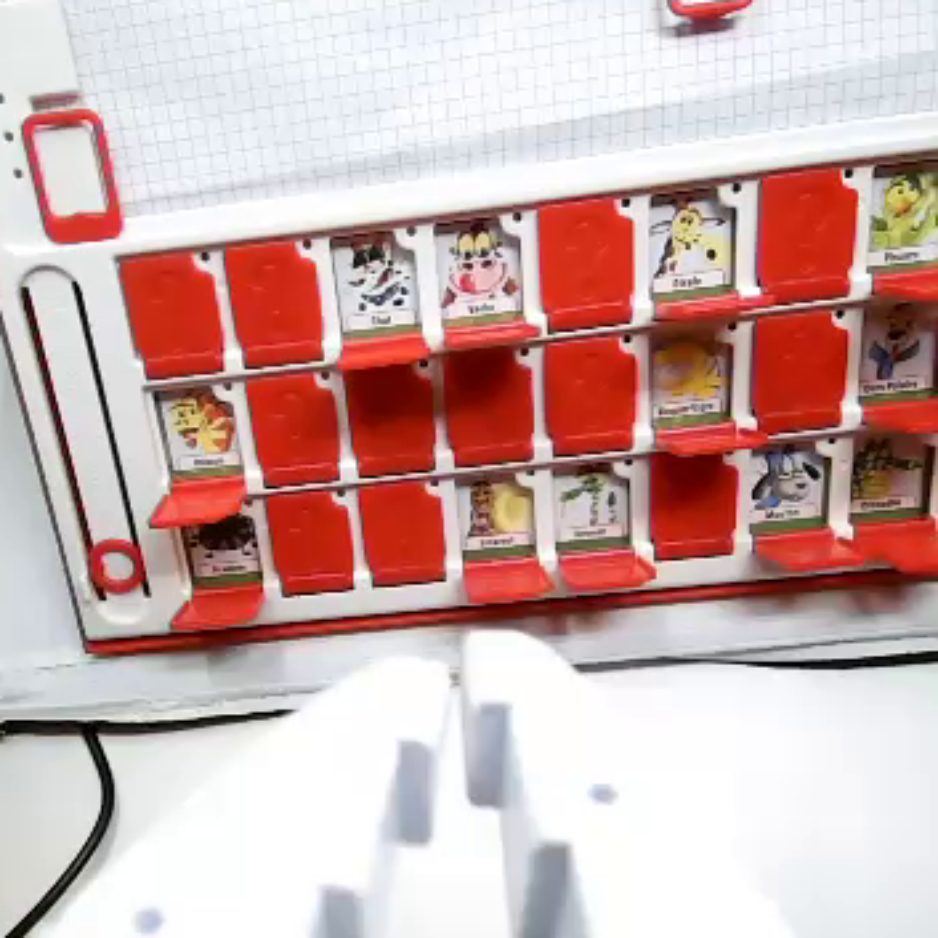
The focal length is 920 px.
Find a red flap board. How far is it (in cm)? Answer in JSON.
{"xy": [168, 290], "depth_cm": 28.2}
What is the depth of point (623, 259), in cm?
27.3
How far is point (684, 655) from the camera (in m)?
0.32
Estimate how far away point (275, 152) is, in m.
0.27
